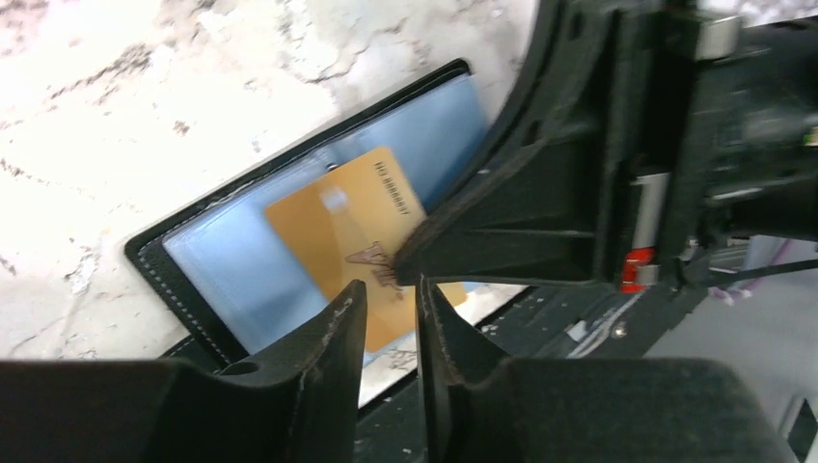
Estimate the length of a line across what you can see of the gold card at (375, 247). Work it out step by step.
Actual span ~ 4.9 cm
Opposite edges: (316, 282), (419, 223)
Span in pixels = sqrt((419 - 316)**2 + (282 - 223)**2) = 119 px
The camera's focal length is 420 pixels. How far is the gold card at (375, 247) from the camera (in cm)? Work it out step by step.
Depth = focal length * actual span / span in pixels = 420 * 4.9 / 119 = 17.3 cm
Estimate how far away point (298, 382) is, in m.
0.060
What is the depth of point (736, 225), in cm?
35.5
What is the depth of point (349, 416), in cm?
11.0
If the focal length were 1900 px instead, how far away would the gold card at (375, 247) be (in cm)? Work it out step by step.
Depth = focal length * actual span / span in pixels = 1900 * 4.9 / 119 = 78.2 cm
